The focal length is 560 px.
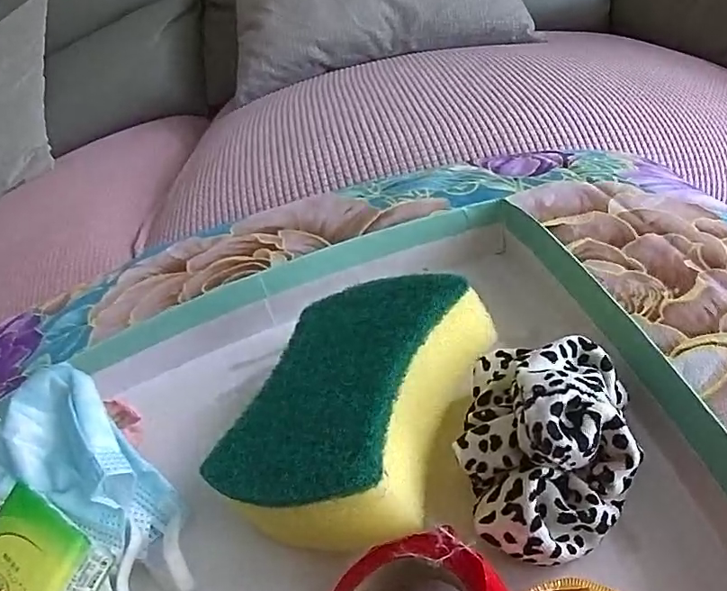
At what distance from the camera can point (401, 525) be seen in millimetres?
139

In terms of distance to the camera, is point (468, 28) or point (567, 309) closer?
point (567, 309)

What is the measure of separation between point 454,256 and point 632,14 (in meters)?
0.842

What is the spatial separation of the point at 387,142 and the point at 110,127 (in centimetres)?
63.9

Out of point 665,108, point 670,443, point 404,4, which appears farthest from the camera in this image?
point 404,4

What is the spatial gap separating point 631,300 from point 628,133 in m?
0.289

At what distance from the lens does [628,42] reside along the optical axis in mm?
715

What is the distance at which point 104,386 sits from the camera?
262mm

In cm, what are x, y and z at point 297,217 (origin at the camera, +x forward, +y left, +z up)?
(37.4, 4.6, 5.4)

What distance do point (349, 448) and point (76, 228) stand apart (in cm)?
50.3

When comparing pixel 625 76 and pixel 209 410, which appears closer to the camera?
pixel 209 410

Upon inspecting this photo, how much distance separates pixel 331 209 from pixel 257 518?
0.821ft

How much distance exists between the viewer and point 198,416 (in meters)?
0.234

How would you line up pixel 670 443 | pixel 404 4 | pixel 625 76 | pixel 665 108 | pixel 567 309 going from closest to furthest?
pixel 670 443 < pixel 567 309 < pixel 665 108 < pixel 625 76 < pixel 404 4

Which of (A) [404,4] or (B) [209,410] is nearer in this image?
(B) [209,410]

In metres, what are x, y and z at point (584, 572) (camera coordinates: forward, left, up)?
(0.138, -0.064, -0.080)

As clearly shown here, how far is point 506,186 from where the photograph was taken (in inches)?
13.62

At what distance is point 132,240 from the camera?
52.1 centimetres

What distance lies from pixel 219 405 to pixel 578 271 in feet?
0.529

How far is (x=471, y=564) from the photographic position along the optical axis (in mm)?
123

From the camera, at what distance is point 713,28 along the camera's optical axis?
2.136 feet

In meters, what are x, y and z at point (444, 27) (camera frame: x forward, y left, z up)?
(0.687, -0.083, 0.369)

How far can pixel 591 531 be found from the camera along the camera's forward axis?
0.137 m
